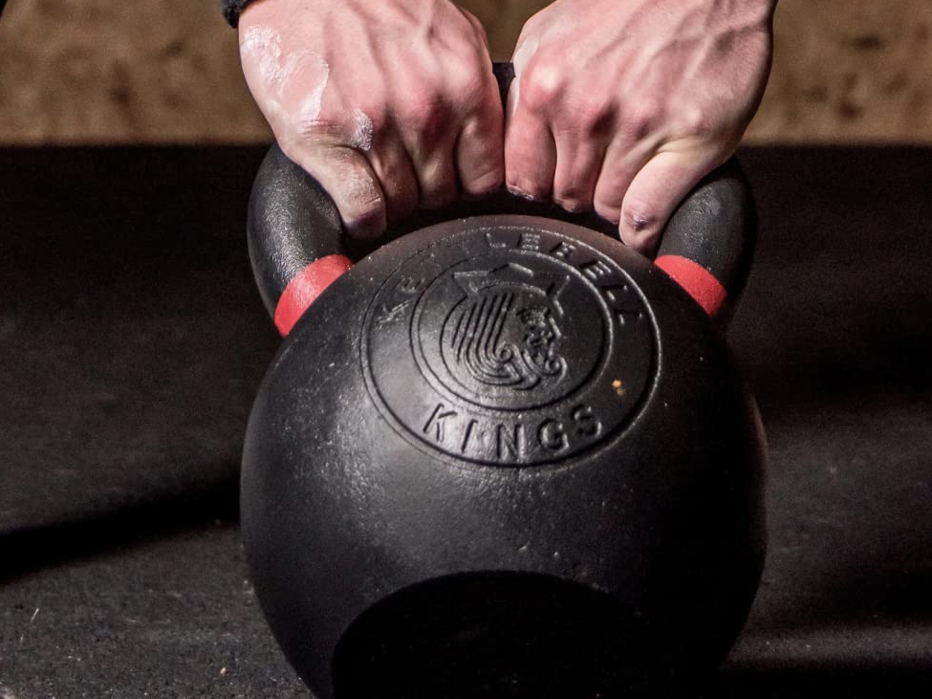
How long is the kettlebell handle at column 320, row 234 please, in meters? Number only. 0.204
